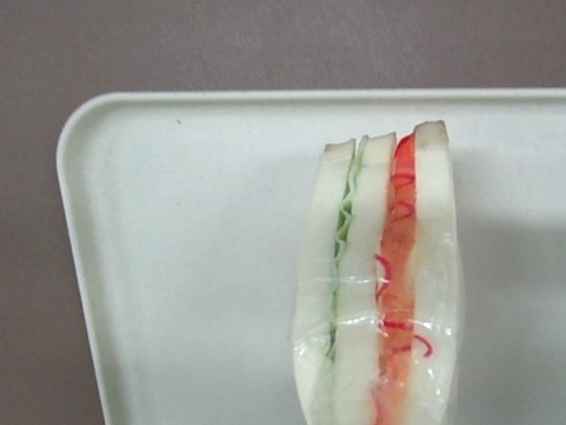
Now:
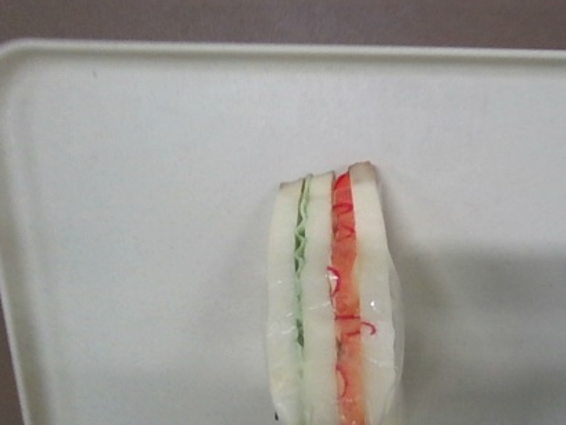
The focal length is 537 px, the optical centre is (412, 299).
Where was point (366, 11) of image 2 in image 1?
[457, 49]
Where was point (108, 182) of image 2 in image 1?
[192, 228]
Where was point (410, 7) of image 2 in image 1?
[502, 44]
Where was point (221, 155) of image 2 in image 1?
[307, 198]
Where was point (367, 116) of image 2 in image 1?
[457, 156]
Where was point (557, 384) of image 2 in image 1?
out of view
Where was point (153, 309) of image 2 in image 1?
[238, 352]
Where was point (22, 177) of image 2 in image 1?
[108, 225]
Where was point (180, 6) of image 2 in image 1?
[265, 50]
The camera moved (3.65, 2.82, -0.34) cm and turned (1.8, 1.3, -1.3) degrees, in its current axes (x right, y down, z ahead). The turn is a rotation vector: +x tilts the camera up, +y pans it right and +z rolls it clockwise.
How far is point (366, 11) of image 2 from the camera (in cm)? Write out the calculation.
In image 1: (457, 49)
Lens distortion: small
Without the rotation = (457, 49) rotated by (-1.8, -1.3, 1.3) degrees = (450, 71)
Parallax in x = 450 - 366 = 84 px
Pixels from centre = 450 - 412 = 38 px
Depth = (focal length * move right - pixels from centre * move ahead) / parallax = (537 * 3.65 - 38 * (-0.34)) / 84 = (1960.05 - (-12.92)) / 84 = 1972.97 / 84 = 23.5 cm
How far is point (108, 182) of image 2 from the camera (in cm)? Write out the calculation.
In image 1: (192, 228)
Lens distortion: small
Without the rotation = (192, 228) rotated by (-1.8, -1.3, 1.3) degrees = (180, 239)
Parallax in x = 180 - 108 = 72 px
Pixels from centre = 180 - 412 = -232 px
Depth = (focal length * move right - pixels from centre * move ahead) / parallax = (537 * 3.65 - (-232) * (-0.34)) / 72 = (1960.05 - 78.88) / 72 = 1881.17 / 72 = 26.1 cm
